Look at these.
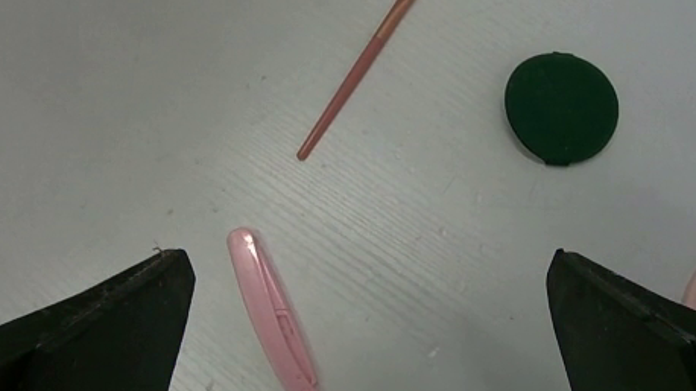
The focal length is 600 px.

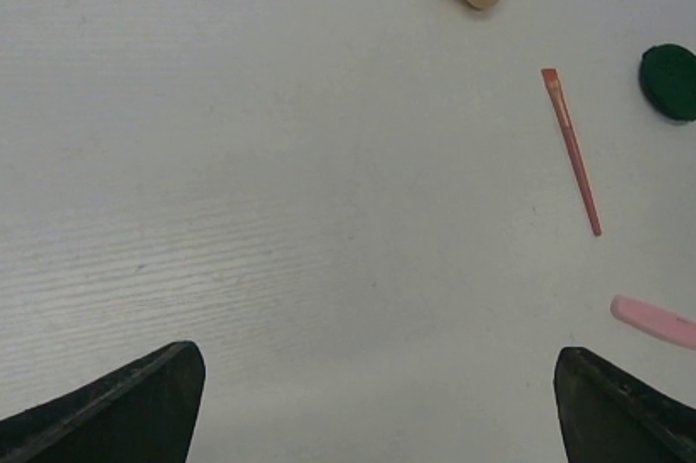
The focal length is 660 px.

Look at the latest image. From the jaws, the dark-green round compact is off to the right as seen in the photo.
